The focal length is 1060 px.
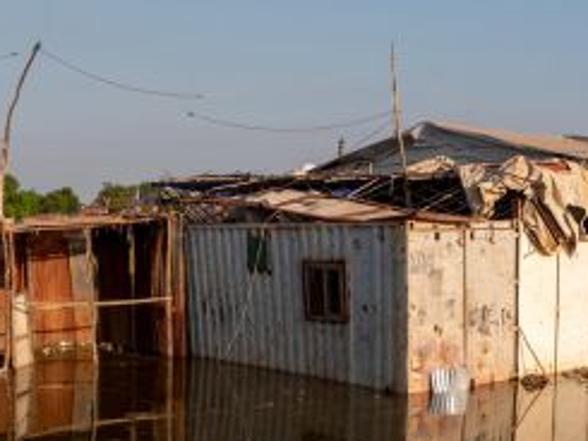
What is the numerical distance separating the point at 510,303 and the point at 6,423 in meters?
7.78

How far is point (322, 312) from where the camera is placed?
17.2 m

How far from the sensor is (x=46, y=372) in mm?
19152

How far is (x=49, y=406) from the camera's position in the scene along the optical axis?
1595 centimetres

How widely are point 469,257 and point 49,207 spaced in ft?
173

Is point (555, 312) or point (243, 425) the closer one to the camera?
point (243, 425)

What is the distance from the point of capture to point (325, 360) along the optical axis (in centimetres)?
1712

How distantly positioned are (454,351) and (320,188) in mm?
5624

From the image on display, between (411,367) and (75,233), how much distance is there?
9.15 m

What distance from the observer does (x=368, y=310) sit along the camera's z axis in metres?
16.2

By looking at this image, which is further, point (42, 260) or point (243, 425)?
point (42, 260)

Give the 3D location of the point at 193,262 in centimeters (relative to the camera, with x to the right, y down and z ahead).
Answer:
(-187, 81, 2007)

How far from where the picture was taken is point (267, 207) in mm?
18649

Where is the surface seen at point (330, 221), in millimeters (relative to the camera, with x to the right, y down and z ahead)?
(577, 32, 16870)

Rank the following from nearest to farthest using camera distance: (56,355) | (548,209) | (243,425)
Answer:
(243,425) → (548,209) → (56,355)

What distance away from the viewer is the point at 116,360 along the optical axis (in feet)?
67.6

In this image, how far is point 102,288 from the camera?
22375 mm

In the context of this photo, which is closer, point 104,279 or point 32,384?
point 32,384

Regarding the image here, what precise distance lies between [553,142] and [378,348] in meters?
9.53

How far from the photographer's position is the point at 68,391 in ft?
56.4

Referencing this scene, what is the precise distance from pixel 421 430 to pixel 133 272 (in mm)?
9565

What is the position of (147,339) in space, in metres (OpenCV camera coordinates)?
(-2.91, 2.39, 21.33)

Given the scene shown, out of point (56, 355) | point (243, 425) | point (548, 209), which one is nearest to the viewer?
point (243, 425)
